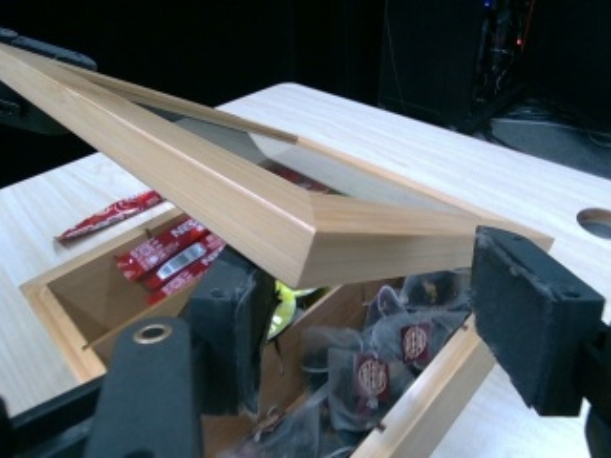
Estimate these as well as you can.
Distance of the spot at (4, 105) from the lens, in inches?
8.1
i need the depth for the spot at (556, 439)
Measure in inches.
9.0
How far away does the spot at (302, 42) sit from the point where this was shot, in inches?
64.7
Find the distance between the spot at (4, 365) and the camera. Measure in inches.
12.3
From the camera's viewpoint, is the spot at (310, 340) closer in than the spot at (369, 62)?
Yes
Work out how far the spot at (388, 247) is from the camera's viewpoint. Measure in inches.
3.7
